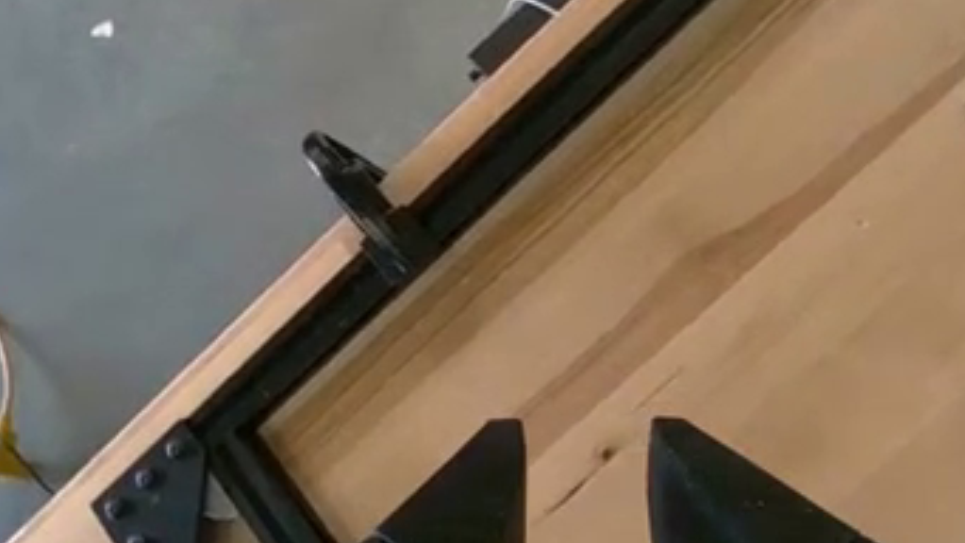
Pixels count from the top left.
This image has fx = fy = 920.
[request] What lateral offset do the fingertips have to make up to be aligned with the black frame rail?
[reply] 0.143 metres left.
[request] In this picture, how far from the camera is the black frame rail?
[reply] 0.403 metres.
